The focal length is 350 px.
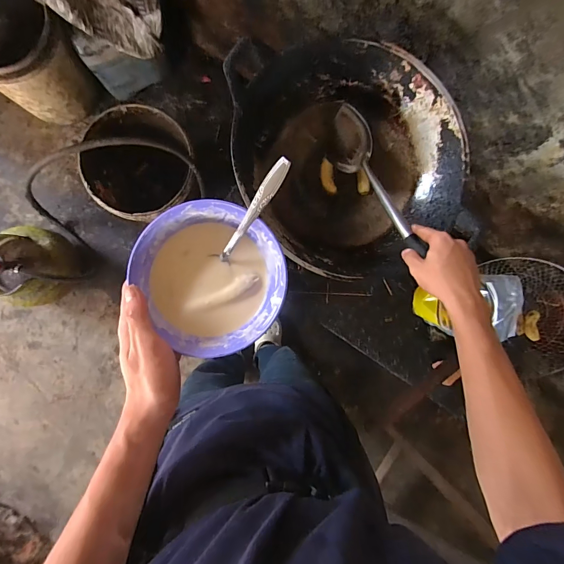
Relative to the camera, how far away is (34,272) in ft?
3.79

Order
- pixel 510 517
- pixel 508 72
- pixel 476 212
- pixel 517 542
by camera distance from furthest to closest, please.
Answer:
pixel 476 212, pixel 508 72, pixel 510 517, pixel 517 542

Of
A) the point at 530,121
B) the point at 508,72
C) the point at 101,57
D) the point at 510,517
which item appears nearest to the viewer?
the point at 510,517

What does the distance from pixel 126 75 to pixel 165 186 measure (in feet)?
1.35

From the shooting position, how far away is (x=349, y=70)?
693 millimetres

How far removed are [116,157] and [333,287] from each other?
0.94m

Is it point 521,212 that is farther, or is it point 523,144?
point 521,212

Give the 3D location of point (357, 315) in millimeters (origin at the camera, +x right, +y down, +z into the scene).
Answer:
(205, 90, 939)

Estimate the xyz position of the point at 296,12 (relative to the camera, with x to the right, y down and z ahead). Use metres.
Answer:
(0.042, -0.758, 0.973)

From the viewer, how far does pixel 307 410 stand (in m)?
0.46

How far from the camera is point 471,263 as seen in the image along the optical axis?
439 millimetres

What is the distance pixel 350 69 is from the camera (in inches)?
27.17

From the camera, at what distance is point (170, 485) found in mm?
353

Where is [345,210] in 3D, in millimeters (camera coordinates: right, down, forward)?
(142, -160, 774)

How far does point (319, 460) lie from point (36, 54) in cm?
134.1

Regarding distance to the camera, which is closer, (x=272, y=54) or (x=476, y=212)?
(x=272, y=54)

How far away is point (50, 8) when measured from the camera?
101.6 centimetres

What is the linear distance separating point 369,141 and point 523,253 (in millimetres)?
1240

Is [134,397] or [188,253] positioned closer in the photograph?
[134,397]

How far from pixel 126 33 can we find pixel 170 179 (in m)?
0.49

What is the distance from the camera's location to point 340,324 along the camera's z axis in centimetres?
92.6

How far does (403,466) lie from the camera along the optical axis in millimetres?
1643

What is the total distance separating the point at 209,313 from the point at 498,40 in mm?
851
